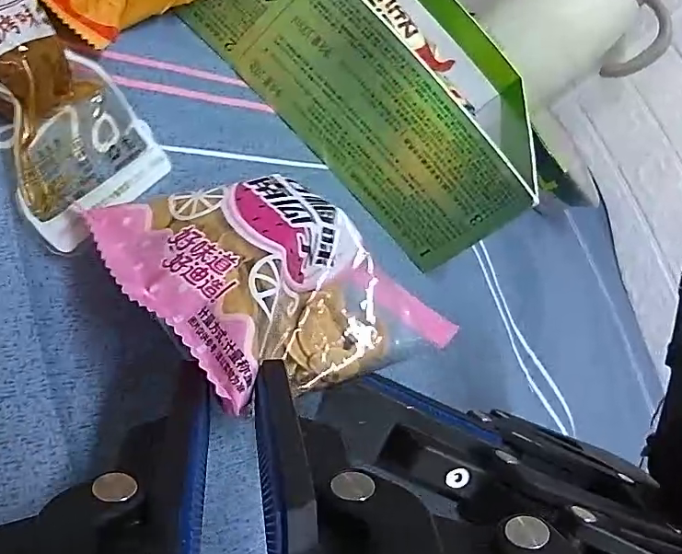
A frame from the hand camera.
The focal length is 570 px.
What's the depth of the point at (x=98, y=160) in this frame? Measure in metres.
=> 0.154 metres
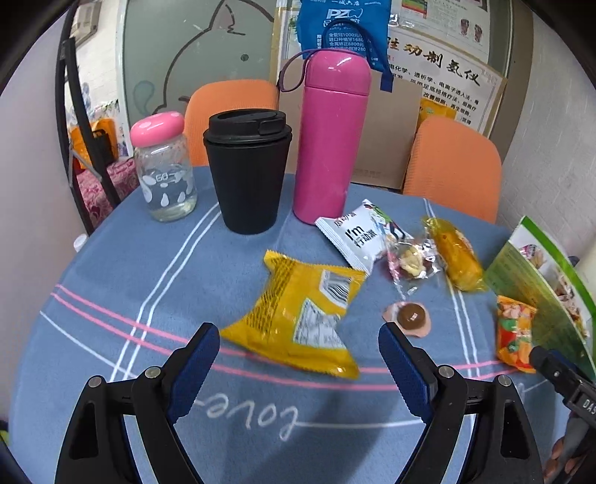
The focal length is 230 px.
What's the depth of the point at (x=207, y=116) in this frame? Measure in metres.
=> 0.598 metres
